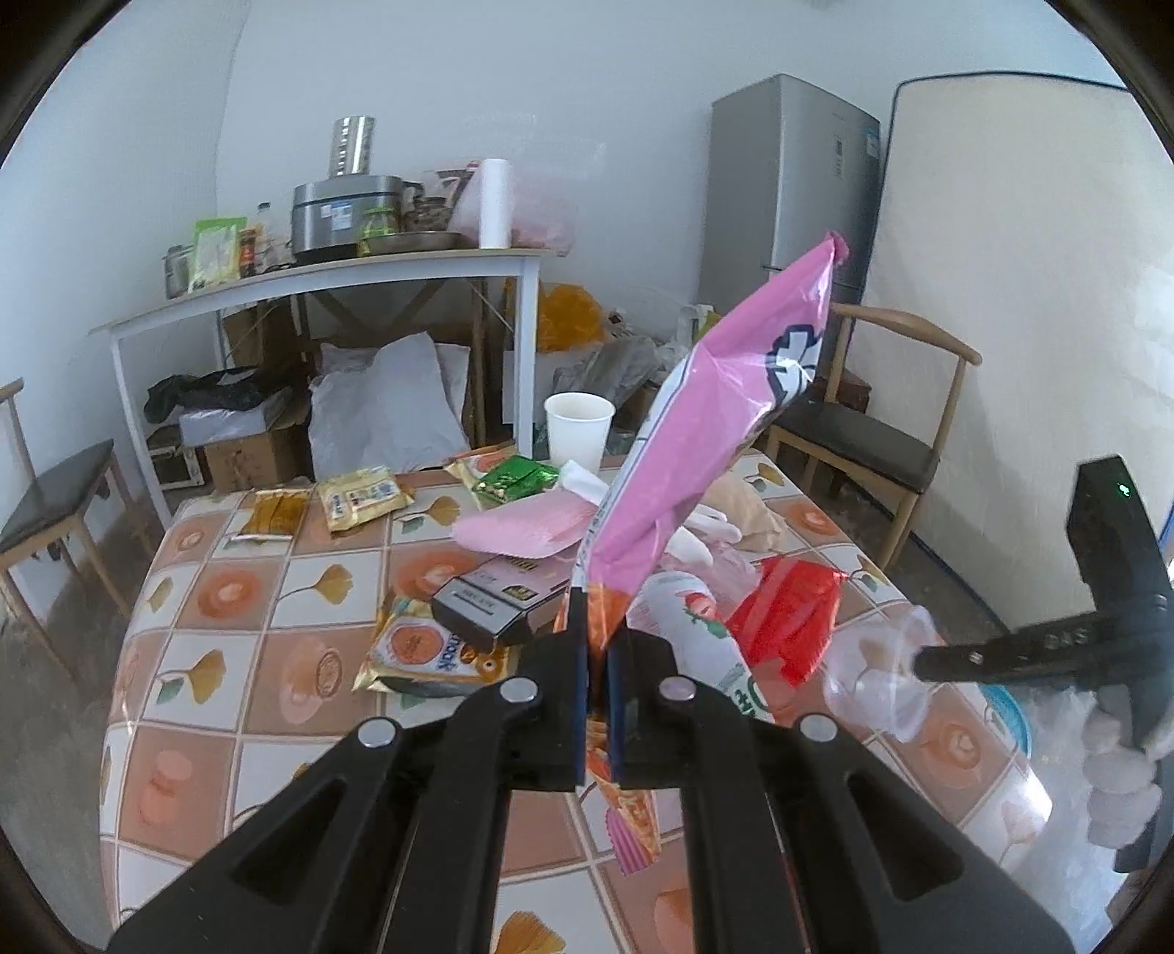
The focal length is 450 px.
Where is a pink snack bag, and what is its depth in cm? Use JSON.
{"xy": [705, 448], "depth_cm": 9.2}
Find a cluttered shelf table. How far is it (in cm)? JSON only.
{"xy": [331, 272], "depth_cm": 67.2}
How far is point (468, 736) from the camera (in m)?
0.063
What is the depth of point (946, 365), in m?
1.067
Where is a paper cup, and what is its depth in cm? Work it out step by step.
Pixel: (578, 434)
Opposite edges: (546, 426), (607, 436)
Size in the image = √((607 − 546)² + (436 − 426)²) = 62 px
True size ≈ 6.3 cm
Distance from the camera = focal length × true size ÷ size in the image = 450 × 6.3 ÷ 62 = 45.7 cm
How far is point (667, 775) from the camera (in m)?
0.066
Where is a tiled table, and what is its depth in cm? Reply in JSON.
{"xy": [221, 661], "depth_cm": 22.8}
